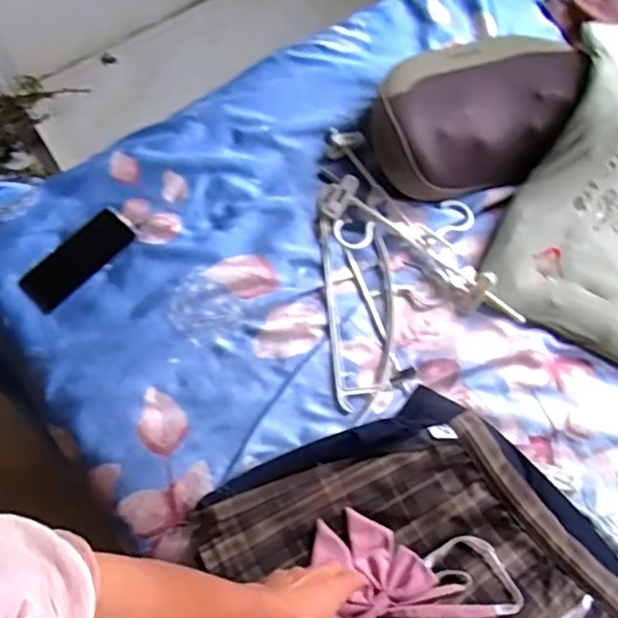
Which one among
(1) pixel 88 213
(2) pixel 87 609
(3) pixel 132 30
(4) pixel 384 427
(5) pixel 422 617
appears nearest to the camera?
(2) pixel 87 609

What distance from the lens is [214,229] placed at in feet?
2.991

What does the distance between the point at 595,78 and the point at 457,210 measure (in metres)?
0.247

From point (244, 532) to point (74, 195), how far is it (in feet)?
1.730

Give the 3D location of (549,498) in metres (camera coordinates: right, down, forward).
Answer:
(0.299, 0.236, 0.784)

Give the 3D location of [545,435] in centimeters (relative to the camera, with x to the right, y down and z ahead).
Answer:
(30.7, 16.4, 82.0)

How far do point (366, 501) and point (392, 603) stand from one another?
11.7 centimetres

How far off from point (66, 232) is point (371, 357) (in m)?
0.468

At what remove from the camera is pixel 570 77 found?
875 millimetres

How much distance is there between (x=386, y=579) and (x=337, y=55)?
77.0cm

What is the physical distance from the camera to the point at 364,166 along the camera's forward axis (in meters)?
0.934

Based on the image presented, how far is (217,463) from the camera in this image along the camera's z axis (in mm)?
812

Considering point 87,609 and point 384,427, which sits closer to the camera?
point 87,609

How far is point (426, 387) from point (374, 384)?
0.069m

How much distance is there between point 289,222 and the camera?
918mm

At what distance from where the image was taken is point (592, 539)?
778 millimetres

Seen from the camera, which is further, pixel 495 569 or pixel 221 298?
pixel 221 298

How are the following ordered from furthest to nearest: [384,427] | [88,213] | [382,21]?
[382,21] > [88,213] > [384,427]

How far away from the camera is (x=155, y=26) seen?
164.7cm

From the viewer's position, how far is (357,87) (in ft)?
3.238

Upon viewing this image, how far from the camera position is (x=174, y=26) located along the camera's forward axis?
5.445ft

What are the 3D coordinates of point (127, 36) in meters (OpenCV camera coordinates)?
(-0.465, -0.698, 1.620)

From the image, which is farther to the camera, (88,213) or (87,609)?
(88,213)
